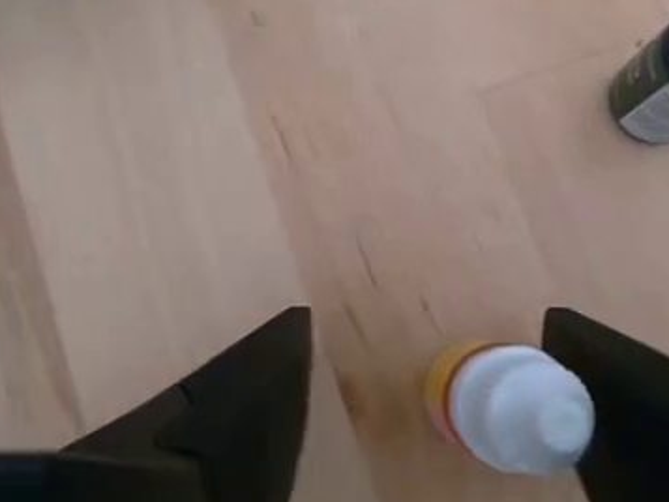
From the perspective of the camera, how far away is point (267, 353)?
87 millimetres

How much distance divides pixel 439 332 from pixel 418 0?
0.232 ft

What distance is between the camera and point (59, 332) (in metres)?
0.118

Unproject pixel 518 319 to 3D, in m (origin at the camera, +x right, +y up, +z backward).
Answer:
(0.037, -0.014, -0.119)

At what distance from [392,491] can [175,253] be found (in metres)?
0.061

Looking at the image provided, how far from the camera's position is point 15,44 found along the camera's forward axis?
4.95 inches

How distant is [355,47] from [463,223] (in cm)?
4.4

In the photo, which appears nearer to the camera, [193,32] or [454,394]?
[454,394]

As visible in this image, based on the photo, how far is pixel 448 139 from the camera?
124 millimetres

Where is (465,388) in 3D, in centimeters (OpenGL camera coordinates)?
(1.9, -1.9, -8.5)

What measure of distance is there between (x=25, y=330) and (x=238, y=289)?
40mm

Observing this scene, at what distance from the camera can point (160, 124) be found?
12.4cm

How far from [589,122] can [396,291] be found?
2.17 inches

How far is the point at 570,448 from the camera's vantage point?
7.4 centimetres

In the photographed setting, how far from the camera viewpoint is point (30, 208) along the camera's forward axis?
121 mm

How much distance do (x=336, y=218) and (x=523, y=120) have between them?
45 mm

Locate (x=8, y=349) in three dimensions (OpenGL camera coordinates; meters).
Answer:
(-0.060, -0.018, -0.117)

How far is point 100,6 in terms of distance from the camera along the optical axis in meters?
0.127

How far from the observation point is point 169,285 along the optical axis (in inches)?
4.69

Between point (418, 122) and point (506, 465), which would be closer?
point (506, 465)

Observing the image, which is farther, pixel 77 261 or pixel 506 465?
pixel 77 261
